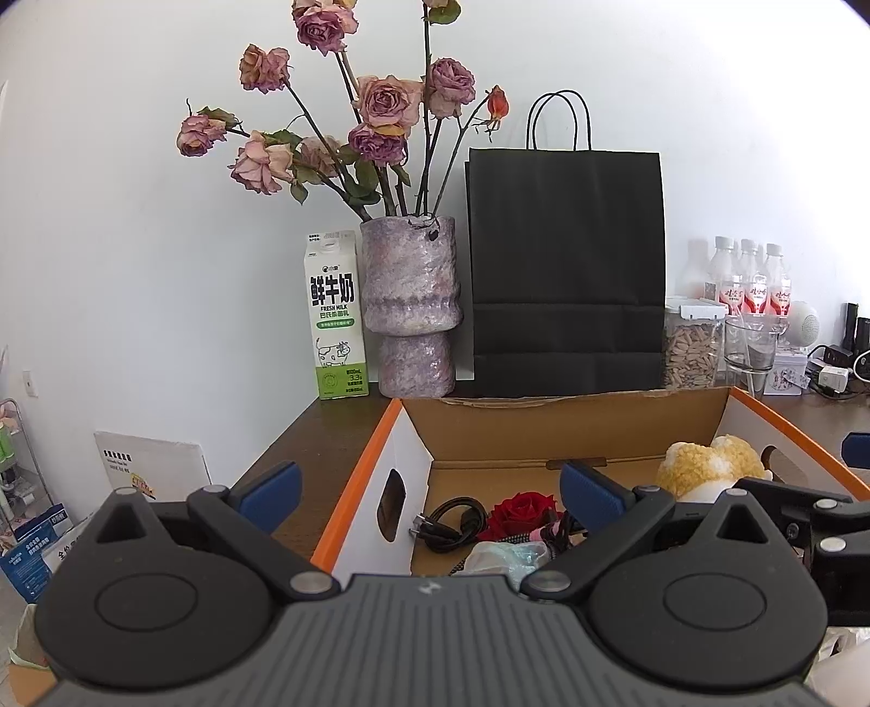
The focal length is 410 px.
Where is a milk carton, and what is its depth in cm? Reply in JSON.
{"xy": [330, 256], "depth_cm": 52.1}
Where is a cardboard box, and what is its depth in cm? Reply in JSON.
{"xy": [430, 452], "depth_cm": 36.7}
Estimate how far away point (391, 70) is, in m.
0.518
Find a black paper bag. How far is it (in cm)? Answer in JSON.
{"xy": [566, 229], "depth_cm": 46.6}
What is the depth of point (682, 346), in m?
0.477
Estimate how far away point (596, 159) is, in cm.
43.8
